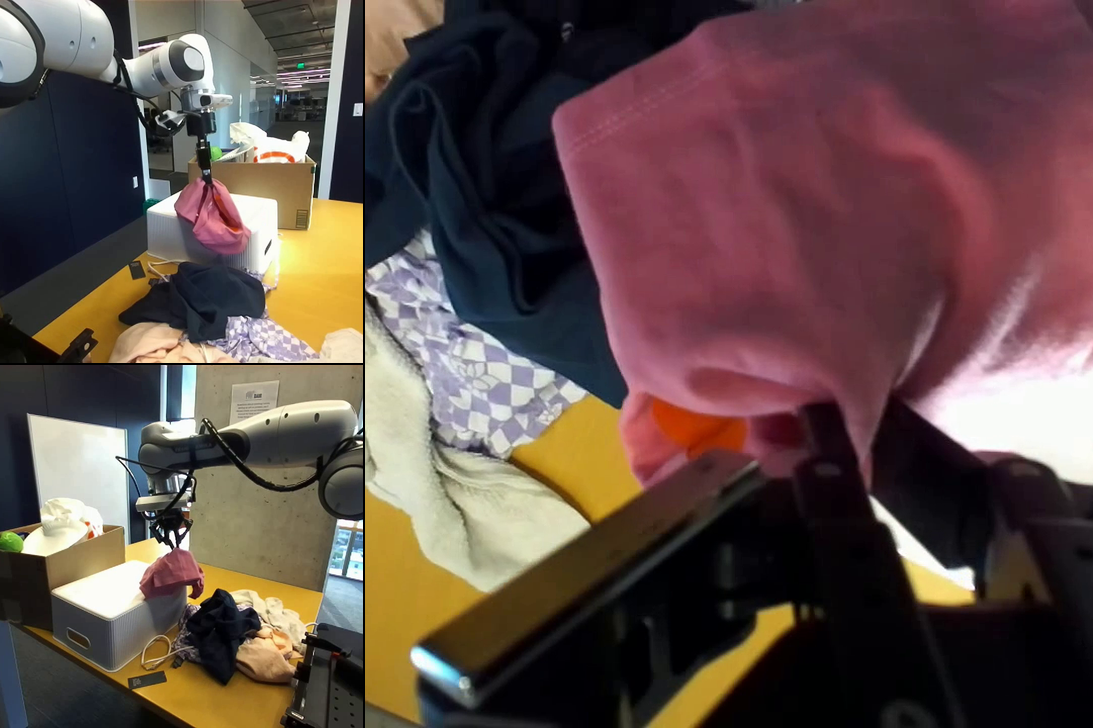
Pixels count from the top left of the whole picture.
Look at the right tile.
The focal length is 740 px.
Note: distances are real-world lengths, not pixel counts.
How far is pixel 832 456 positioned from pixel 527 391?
0.391 meters

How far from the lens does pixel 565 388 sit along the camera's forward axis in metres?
0.505

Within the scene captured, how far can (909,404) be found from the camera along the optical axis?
16.8 centimetres

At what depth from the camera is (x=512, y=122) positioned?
32.4 cm

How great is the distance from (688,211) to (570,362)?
26.4 centimetres

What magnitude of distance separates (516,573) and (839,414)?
1.686 ft

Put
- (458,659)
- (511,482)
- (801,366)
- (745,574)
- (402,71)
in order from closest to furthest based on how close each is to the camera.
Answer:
(458,659)
(745,574)
(801,366)
(402,71)
(511,482)

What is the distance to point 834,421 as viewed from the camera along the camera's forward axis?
0.454ft

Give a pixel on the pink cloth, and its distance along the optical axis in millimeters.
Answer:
[835, 192], 161 millimeters

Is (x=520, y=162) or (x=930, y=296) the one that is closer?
(x=930, y=296)

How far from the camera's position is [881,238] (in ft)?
0.522

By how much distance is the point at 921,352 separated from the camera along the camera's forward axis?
16.4 cm

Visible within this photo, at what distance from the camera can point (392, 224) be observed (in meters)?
0.379

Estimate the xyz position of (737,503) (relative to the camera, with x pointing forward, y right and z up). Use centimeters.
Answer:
(11.9, 0.1, -2.2)

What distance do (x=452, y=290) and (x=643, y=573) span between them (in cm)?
26.1

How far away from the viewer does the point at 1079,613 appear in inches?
3.38

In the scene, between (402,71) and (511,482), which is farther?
(511,482)

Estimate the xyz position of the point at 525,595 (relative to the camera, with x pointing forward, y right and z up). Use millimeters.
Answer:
(96, -26, -30)
